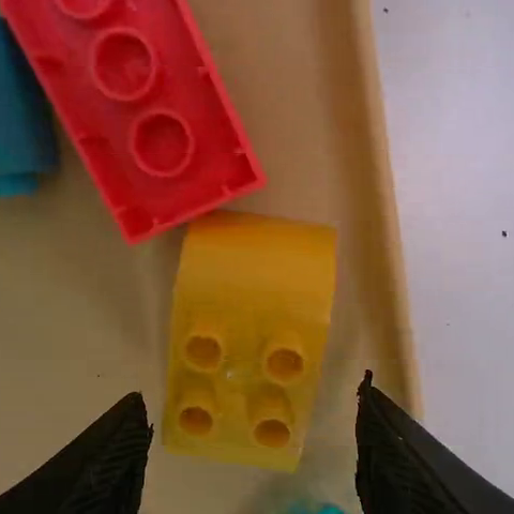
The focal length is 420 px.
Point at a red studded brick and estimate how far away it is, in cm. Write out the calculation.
Position in the image: (203, 160)
Endpoints: (65, 124), (210, 55)
Size in the image = sqrt((210 - 65)^2 + (124 - 55)^2) = 161 px
True size: about 3.2 cm
Distance = focal length * true size / size in the image = 420 * 3.2 / 161 = 8.3 cm
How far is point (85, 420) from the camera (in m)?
0.12
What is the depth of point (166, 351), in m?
0.11
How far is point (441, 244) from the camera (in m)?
0.10
